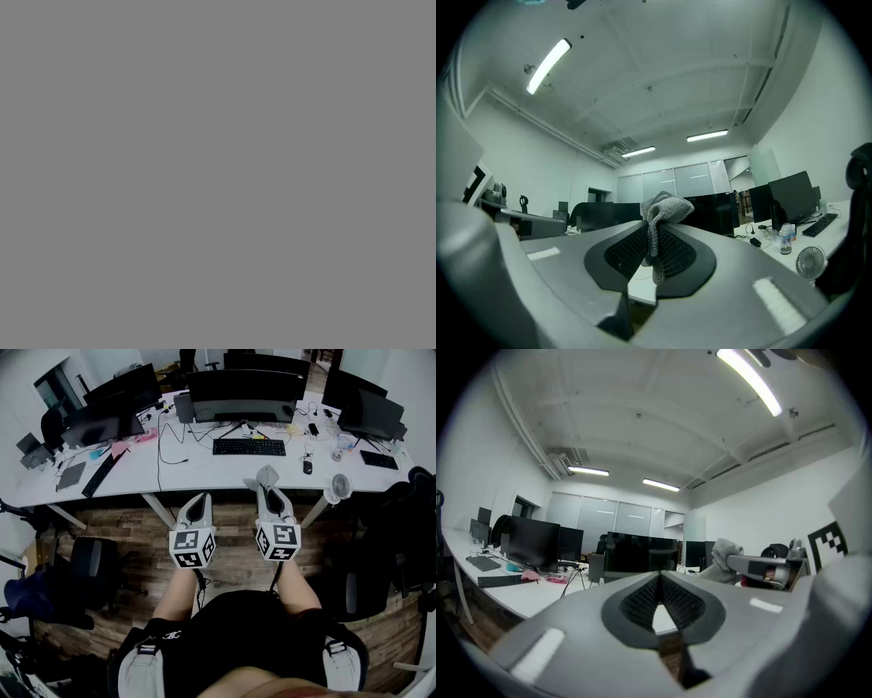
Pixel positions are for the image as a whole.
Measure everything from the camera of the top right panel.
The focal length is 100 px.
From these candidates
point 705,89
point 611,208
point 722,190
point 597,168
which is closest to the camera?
point 611,208

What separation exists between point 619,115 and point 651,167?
2.063 m

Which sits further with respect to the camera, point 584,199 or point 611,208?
point 584,199

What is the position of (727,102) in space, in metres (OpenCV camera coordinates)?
(2.134, -1.990, 2.286)

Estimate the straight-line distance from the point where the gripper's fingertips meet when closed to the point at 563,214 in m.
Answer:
2.304

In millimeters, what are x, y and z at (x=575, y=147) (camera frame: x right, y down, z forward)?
(-2290, -704, 2541)

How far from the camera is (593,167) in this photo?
11.130 feet

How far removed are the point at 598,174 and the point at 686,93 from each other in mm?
3839

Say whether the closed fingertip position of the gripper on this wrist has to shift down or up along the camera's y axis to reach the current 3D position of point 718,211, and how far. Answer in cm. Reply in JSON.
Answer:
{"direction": "down", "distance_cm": 22.8}

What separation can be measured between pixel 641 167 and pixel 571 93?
3.165 m

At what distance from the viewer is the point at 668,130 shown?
3.620m

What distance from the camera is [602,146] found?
3.769 m

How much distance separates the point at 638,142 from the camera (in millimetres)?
4182

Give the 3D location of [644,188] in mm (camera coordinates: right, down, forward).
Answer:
(-348, 628, 3656)

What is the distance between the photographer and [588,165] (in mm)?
3239

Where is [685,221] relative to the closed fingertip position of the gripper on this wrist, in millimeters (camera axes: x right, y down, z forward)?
(234, 317, 581)

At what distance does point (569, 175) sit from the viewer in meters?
2.540

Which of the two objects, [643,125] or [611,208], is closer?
[611,208]

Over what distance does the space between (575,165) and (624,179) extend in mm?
1911

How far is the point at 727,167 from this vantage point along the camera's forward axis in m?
2.898

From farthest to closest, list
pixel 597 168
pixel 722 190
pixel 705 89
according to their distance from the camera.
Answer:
pixel 597 168 → pixel 722 190 → pixel 705 89

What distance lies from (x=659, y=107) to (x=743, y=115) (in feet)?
9.823

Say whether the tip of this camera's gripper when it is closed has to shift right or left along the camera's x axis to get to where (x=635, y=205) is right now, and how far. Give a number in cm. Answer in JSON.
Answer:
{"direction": "left", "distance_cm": 24.8}

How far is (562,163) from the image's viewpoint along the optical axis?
7.776 feet

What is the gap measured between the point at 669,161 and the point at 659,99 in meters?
1.996

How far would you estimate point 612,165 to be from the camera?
4032mm

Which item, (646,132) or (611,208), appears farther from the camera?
(646,132)
